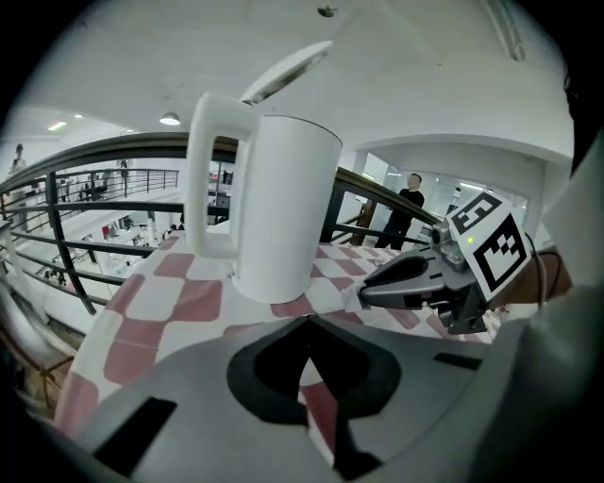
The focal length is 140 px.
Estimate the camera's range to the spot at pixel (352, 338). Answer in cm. About 6.5cm
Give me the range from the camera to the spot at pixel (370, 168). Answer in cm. About 362.0cm
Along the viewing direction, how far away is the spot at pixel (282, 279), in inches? About 7.4in
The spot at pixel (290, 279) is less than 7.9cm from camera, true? No
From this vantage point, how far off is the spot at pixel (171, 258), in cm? About 22.4cm
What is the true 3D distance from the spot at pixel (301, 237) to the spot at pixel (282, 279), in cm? About 6.4cm
